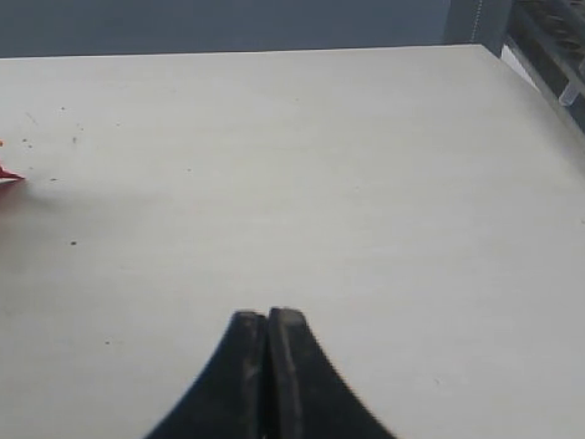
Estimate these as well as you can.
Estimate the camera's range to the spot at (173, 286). Depth: 36.4 centimetres.
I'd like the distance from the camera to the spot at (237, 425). The depth is 7.8 centimetres.
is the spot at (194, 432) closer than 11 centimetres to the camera Yes.
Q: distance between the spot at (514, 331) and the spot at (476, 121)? Looks like 23.7 centimetres.
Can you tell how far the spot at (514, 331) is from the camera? Estimated at 34.9 centimetres.
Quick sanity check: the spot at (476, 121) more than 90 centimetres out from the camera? No.
